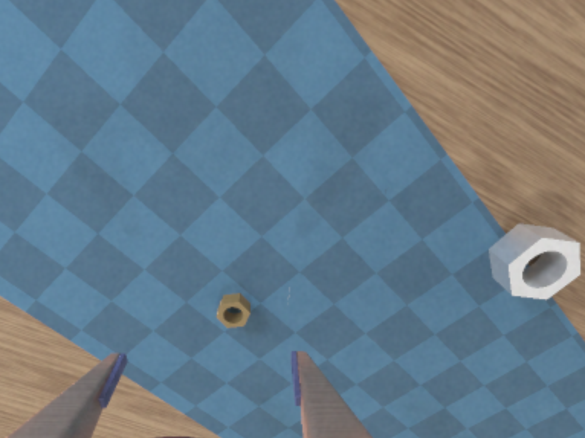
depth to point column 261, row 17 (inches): 6
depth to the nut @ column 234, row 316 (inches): 8
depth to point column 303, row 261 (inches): 7
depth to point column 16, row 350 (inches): 8
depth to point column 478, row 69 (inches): 6
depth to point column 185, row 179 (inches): 7
